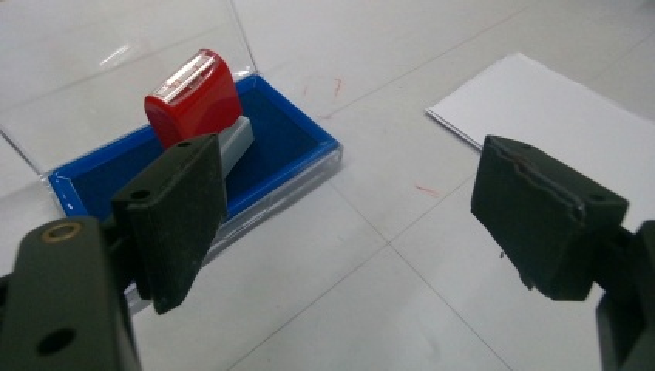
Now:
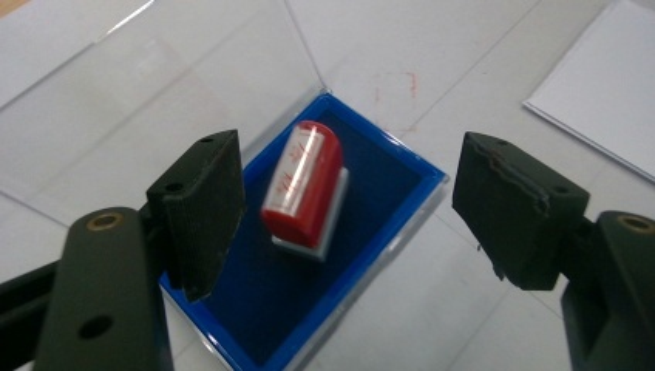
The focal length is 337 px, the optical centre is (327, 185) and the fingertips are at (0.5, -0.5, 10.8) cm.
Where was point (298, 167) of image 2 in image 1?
[180, 70]
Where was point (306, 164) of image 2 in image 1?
[190, 72]
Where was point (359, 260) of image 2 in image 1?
[241, 196]
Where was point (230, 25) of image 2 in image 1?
[200, 28]
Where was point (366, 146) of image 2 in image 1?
[281, 117]
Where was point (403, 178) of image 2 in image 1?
[302, 142]
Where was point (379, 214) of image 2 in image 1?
[272, 165]
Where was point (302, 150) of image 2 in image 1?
[188, 61]
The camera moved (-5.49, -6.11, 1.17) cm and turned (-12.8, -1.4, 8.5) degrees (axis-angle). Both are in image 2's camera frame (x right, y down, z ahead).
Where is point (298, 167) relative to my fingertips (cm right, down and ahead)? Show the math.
Same point in image 1: (180, 70)
Lens distortion: small
Without the rotation = (180, 70) rotated by (12.8, 1.4, -8.5) degrees = (153, 6)
Parallax in y = 6 - 167 = -161 px
Pixels from centre = 6 - 185 = -179 px
Depth = (focal length * move down - pixels from centre * move ahead) / parallax = (337 * (-6.11) - (-179) * 1.17) / (-161) = (-2059.07 - (-209.43)) / (-161) = -1849.64 / (-161) = 11.5 cm
Right of the camera = (x - centre x) * depth / focal length = (298 - 327) * 11.5 / 337 = -1.0 cm
Down from the camera = (y - centre y) * depth / focal length = (167 - 185) * 11.5 / 337 = -0.6 cm
Offset = (right, down, depth) - fingertips = (-1.0, -0.6, 11.5) - (0.5, -0.5, 10.8) = (-1.5, -0.1, 0.7) cm
Between the fingers? maybe
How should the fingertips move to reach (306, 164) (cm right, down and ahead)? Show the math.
Same point in image 1: (190, 72)
Lens distortion: small
Without the rotation = (190, 72) rotated by (12.8, 1.4, -8.5) degrees = (164, 6)
Parallax in y = 6 - 164 = -158 px
Pixels from centre = 6 - 185 = -179 px
Depth = (focal length * move down - pixels from centre * move ahead) / parallax = (337 * (-6.11) - (-179) * 1.17) / (-158) = (-2059.07 - (-209.43)) / (-158) = -1849.64 / (-158) = 11.7 cm
Right of the camera = (x - centre x) * depth / focal length = (306 - 327) * 11.7 / 337 = -0.7 cm
Down from the camera = (y - centre y) * depth / focal length = (164 - 185) * 11.7 / 337 = -0.7 cm
Offset = (right, down, depth) - fingertips = (-0.7, -0.7, 11.7) - (0.5, -0.5, 10.8) = (-1.2, -0.2, 0.9) cm
Between the fingers? maybe
